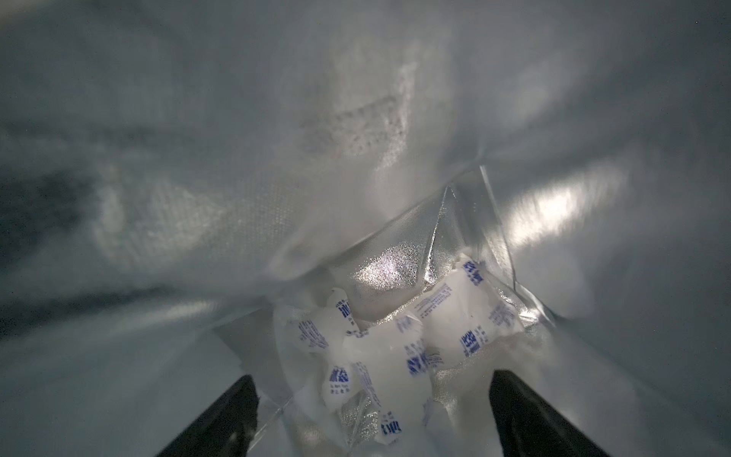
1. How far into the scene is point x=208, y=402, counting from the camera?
6.6 inches
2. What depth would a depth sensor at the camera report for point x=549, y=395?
7.4 inches
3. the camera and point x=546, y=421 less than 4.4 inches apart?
yes
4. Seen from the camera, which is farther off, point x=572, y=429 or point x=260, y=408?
point x=260, y=408
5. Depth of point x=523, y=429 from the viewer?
3.0 inches
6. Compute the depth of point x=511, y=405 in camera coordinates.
3.2 inches
